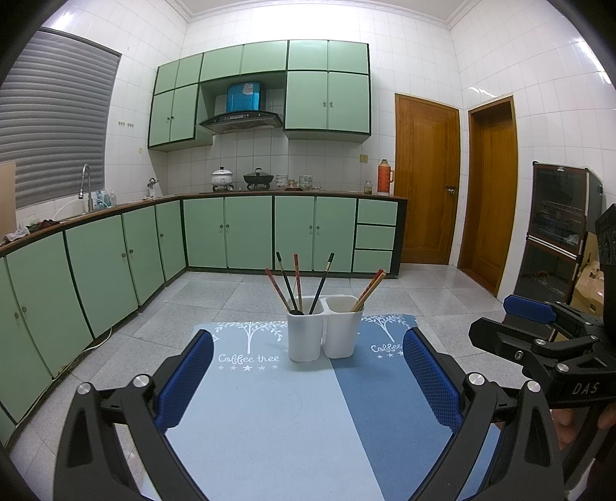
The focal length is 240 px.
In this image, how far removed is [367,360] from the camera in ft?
1.550

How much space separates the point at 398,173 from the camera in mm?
2356

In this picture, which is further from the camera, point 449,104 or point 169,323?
point 449,104

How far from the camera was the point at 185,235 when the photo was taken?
2.135 m

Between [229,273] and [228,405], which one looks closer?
[228,405]

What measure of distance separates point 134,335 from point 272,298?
107.2 centimetres

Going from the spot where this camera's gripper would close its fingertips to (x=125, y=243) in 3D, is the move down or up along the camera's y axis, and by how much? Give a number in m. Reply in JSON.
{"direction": "up", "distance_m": 0.160}

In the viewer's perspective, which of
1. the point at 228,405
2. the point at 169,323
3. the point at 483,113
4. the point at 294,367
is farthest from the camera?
the point at 483,113

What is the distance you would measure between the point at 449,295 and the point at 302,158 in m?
2.009

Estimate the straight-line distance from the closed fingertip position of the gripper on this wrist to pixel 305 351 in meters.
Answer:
0.358

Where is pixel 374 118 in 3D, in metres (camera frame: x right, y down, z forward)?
(0.733, -1.574, 2.164)

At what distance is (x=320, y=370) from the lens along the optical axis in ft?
1.459

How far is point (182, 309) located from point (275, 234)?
103.6 centimetres

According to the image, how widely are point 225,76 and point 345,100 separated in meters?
1.212

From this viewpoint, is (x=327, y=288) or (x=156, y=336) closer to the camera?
(x=156, y=336)

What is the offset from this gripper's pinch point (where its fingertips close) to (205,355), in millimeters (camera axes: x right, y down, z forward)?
(-46, 8, -37)

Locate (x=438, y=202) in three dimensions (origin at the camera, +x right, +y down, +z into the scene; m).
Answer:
(1.567, -0.713, 2.436)

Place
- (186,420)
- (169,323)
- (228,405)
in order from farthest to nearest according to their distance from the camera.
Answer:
1. (169,323)
2. (228,405)
3. (186,420)

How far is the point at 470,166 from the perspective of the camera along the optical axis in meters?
2.109

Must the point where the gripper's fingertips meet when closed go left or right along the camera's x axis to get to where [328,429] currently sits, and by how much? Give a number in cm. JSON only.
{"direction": "right", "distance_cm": 3.5}

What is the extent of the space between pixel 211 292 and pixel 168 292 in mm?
415

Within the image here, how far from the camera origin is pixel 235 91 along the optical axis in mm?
1858

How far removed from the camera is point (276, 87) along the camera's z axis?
204.4 cm

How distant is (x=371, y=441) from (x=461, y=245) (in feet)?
9.339

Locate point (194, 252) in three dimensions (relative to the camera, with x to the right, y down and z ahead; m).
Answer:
(-1.138, -0.100, 2.192)

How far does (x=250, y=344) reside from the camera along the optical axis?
1.684 ft

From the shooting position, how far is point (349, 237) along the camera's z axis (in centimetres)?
207.9
